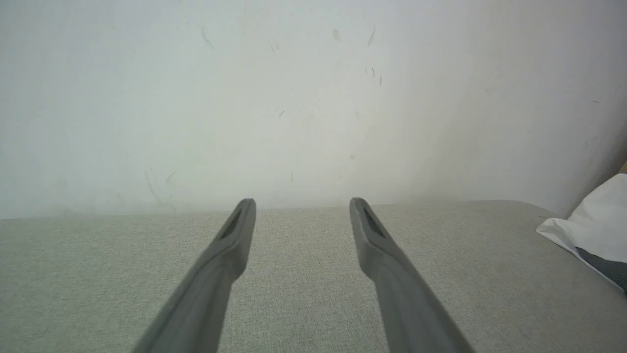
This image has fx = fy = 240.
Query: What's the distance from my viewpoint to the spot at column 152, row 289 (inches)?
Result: 8.4 in
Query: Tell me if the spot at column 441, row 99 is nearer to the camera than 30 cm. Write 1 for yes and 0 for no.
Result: 0
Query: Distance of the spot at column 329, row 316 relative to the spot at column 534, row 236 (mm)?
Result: 374 mm
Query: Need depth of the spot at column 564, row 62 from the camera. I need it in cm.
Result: 52.8 cm
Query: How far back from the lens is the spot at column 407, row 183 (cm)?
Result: 58.7 cm
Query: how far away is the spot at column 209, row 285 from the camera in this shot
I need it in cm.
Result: 6.5 cm
